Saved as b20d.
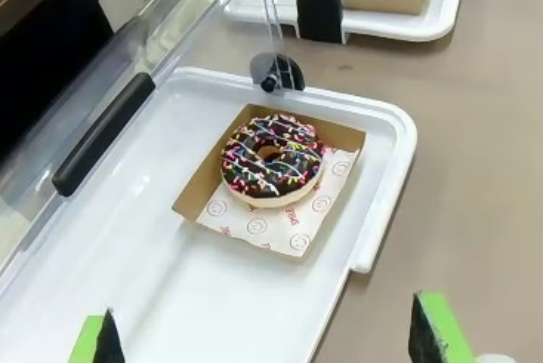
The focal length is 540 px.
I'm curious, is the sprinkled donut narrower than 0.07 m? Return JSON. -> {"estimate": false}
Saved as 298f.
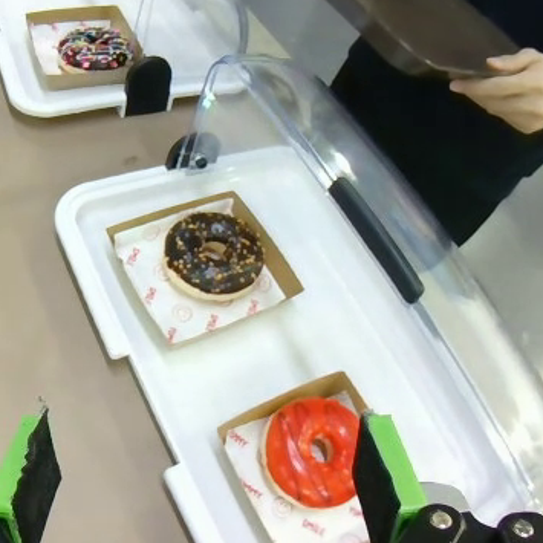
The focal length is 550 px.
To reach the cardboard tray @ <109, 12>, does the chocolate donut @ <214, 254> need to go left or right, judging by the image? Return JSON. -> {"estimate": "left"}
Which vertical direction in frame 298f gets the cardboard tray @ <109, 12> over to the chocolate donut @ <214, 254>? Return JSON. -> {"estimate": "down"}
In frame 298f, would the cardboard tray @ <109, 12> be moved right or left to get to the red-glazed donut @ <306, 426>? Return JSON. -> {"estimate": "right"}
